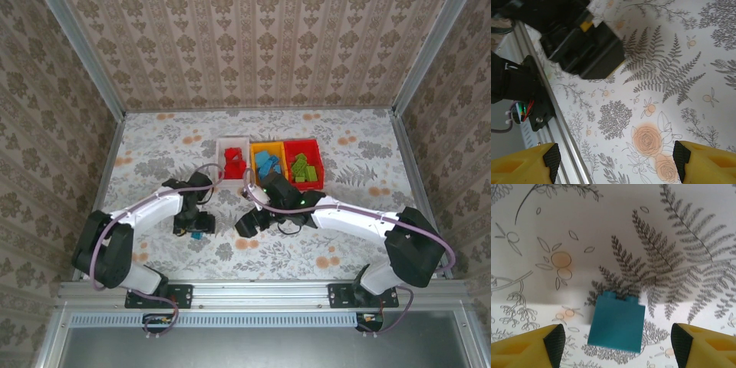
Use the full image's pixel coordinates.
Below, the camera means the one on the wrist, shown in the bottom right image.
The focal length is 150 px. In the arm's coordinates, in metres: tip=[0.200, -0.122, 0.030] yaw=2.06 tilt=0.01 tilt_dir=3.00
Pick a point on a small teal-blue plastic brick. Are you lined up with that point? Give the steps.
Small teal-blue plastic brick: at (617, 322)
Where the gripper would land: (617, 330)
Error right in the image ~ 0.000 m
Error up in the image ~ 0.007 m
Image right, in the arm's axes = (cos(yaw), sin(yaw)) = (cos(2.06), sin(2.06)) = (-0.470, 0.883)
Image up, in the arm's axes = (-sin(yaw), cos(yaw)) = (-0.883, -0.470)
Move = error right * image right + error up * image up = 0.000 * (-0.470, 0.883) + 0.007 * (-0.883, -0.470) = (-0.006, -0.003) m
New position = tip + move = (0.200, -0.122) + (-0.006, -0.003) = (0.194, -0.125) m
Distance to move = sqrt((-0.006)**2 + (-0.003)**2) = 0.007 m
Lined up (within 0.02 m)? 0.007 < 0.02, so yes
